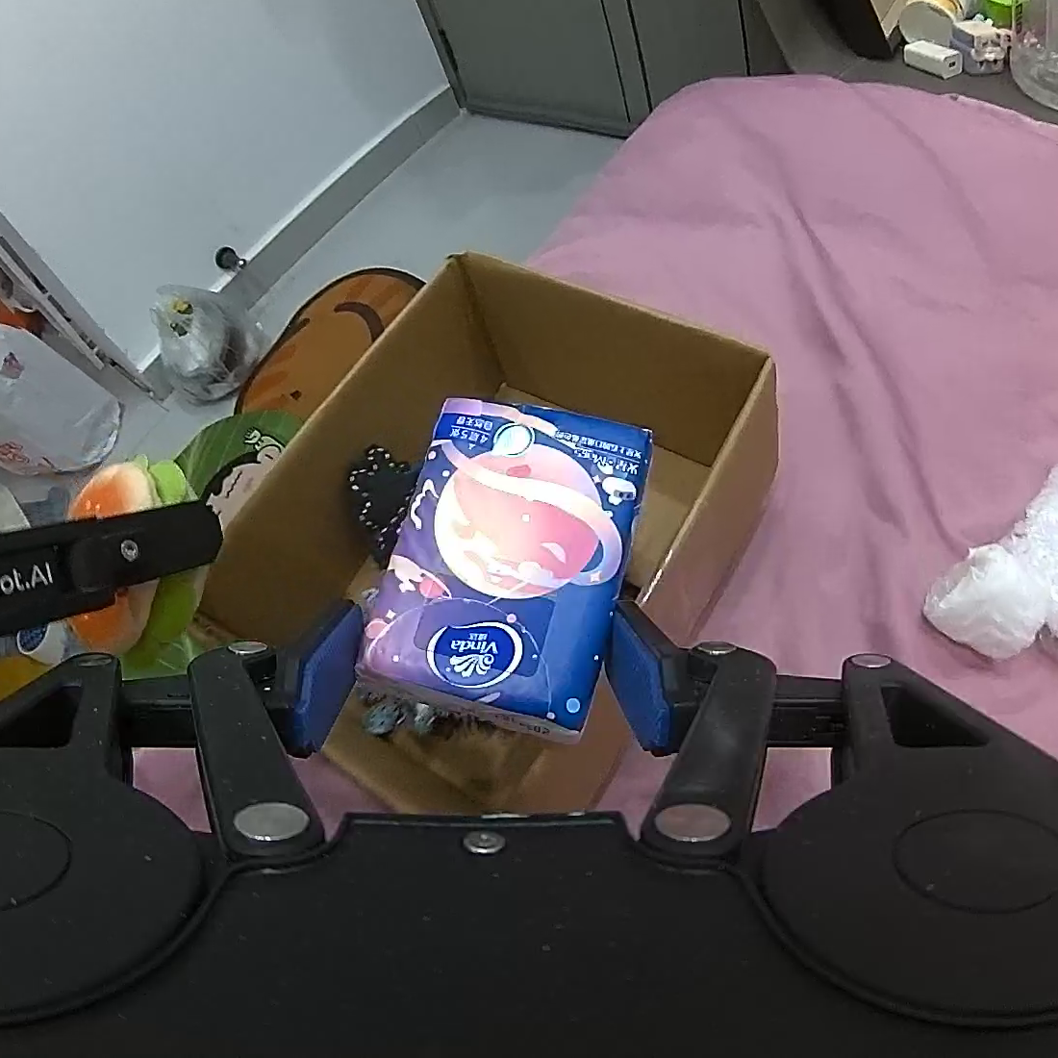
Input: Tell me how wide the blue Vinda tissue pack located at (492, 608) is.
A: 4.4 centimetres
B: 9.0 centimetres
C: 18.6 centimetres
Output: A
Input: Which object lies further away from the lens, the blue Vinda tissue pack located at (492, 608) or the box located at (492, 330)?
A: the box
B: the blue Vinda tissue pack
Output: A
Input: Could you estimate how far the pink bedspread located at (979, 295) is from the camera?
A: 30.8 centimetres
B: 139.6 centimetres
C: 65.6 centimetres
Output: A
